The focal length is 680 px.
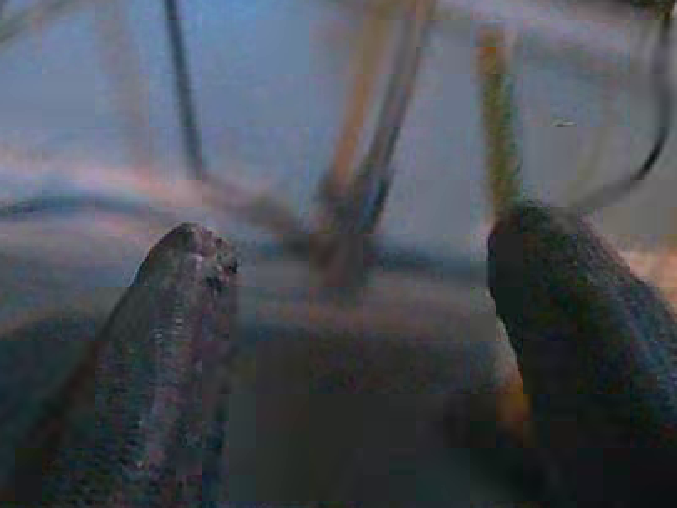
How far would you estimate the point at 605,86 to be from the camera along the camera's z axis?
0.533m

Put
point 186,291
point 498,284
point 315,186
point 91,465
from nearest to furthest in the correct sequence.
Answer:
point 91,465 → point 186,291 → point 498,284 → point 315,186

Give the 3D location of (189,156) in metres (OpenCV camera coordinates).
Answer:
(-0.104, -0.068, 0.468)

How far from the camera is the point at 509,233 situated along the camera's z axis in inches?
3.87

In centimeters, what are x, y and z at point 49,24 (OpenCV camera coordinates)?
(-17.9, -14.2, 40.5)

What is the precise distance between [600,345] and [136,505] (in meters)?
0.049

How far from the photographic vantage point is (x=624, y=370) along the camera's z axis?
2.74 inches

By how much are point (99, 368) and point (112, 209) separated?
1.361 feet

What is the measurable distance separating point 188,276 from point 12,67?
39.4cm

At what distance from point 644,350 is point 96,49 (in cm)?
42.1

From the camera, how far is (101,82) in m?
0.431

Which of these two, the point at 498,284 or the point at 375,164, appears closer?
the point at 498,284

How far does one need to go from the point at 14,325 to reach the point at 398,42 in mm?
313

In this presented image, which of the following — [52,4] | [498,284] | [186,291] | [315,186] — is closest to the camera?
[186,291]

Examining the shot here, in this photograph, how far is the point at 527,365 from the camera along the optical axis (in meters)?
0.091

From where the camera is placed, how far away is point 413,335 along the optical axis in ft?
1.525

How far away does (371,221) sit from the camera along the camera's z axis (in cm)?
46.8

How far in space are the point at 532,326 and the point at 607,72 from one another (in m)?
0.501

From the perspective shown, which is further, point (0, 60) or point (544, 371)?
point (0, 60)

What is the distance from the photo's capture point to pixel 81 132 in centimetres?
44.2

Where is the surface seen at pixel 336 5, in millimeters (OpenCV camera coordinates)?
(-1, -171, 458)

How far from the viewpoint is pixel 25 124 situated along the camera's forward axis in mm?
429
